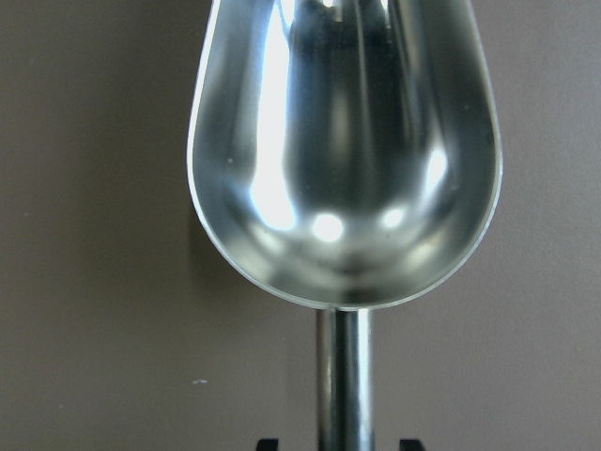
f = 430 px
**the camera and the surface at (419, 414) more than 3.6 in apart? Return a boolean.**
True

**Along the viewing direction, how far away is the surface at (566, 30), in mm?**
173 mm

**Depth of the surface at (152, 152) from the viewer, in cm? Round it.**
17 cm

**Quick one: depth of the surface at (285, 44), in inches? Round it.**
6 in

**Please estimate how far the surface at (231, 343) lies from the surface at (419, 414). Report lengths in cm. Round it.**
9 cm

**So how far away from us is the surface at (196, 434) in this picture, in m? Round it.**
0.19 m

